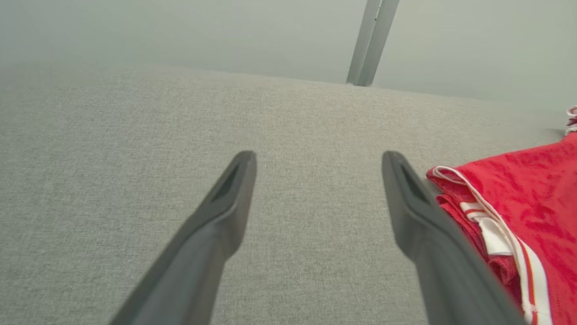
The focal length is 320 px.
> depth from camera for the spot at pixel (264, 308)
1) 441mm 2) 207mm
2
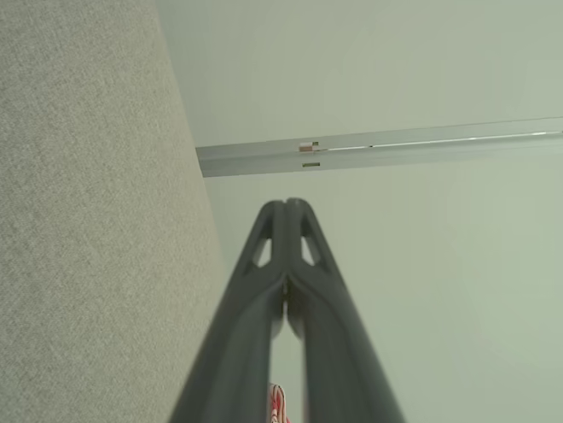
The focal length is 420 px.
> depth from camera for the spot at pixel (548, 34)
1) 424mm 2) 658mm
2
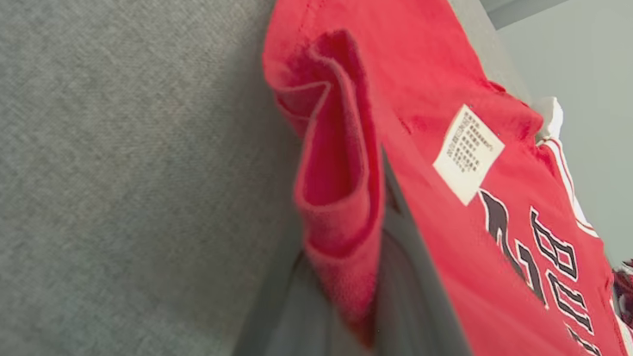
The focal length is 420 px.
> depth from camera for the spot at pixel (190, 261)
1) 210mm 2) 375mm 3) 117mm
3
